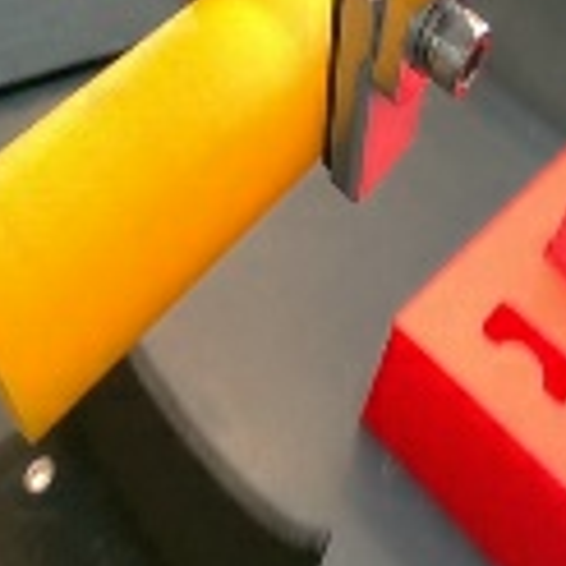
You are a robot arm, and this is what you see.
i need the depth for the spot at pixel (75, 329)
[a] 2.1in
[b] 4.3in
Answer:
[b] 4.3in
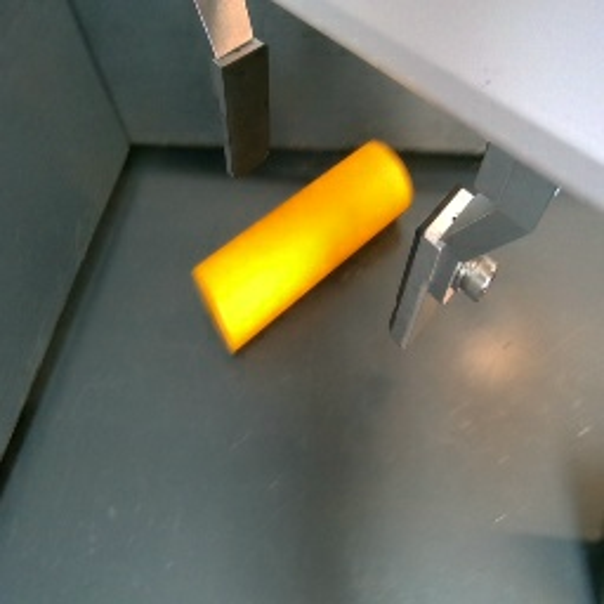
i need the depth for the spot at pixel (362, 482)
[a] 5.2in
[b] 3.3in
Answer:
[a] 5.2in
